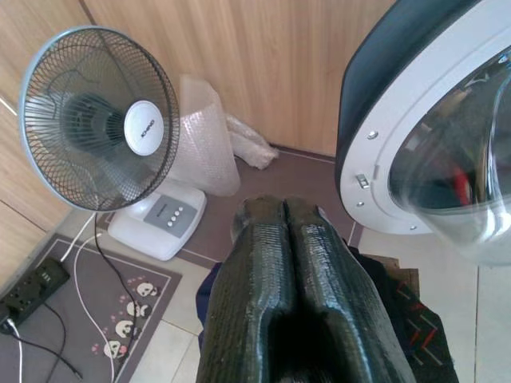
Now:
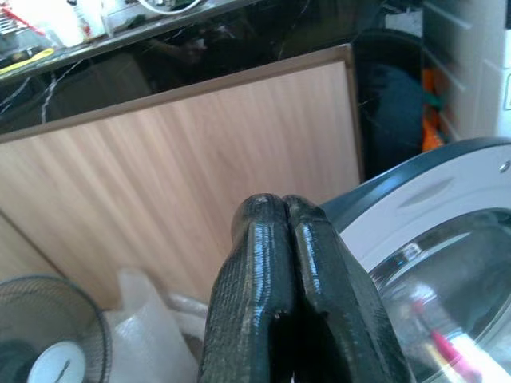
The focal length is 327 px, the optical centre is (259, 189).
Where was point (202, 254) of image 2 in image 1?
[272, 71]
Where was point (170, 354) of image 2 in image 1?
[221, 161]
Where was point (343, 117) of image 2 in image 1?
out of view
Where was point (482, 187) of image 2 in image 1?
out of view
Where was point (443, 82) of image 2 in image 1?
out of view
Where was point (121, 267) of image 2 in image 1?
[183, 73]
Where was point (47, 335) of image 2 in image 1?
[131, 96]
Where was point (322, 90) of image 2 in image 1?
out of view
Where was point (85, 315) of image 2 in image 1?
[164, 90]
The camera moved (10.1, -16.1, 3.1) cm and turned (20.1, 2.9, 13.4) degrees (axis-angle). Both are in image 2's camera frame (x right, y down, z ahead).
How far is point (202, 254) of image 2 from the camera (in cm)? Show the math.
In image 1: (272, 71)
Lens distortion: small
Corrected for the turn = (272, 71) rotated by (-20.1, -2.9, -13.4) degrees = (242, 192)
Disparity in y = 192 − 254 = -62 px
Pixels from centre = 192 − 189 = 3 px
Depth = (focal length × move down − pixels from centre × move ahead) / disparity = (327 × (-16.1) − 3 × 3.1) / (-62) = (-5264.7 − 9.3) / (-62) = -5274 / (-62) = 85.1 cm
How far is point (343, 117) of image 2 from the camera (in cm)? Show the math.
In image 1: out of view, so can't triangulate
Estimated depth ≈ 53.6 cm
